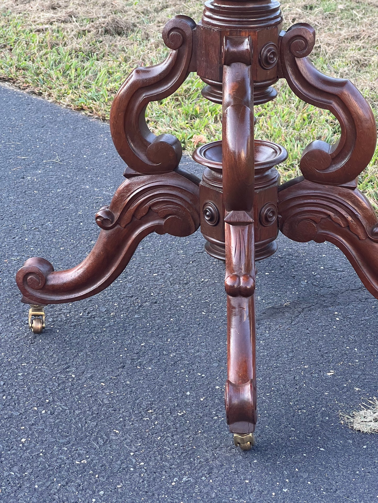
Would the spot at (x=324, y=398) be farther from the viewpoint than the spot at (x=260, y=310)? no
how far away is the leg shaft @ (x=240, y=236) from the camera in this shot
(Unit: meters) Roughly 1.34m.
Where along the depth axis is the scrolled foot @ (x=117, y=238), counting from the camera (meters)? 1.48m, roughly.
What's the depth to the spot at (x=353, y=227) (meters)? Estimated at 1.42m.
The spot at (x=65, y=394) is how far from the camera (meters)? It's roughly 1.40m from the lens.
